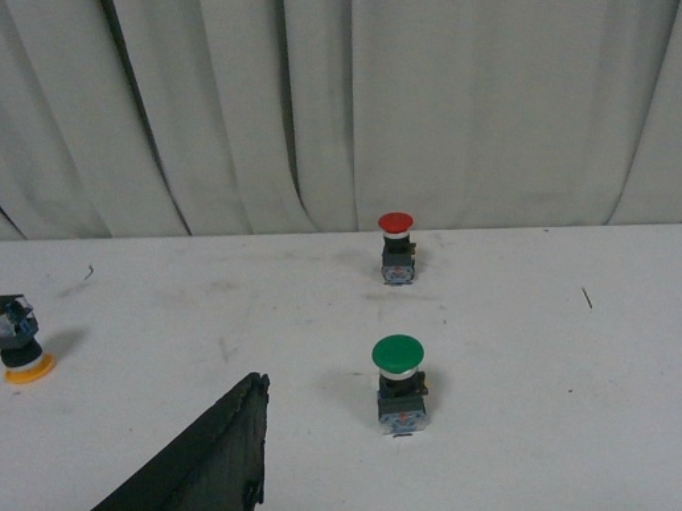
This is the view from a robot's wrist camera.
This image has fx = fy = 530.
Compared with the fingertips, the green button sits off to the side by 0.023 m left.
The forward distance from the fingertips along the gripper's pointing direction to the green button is 0.218 m.
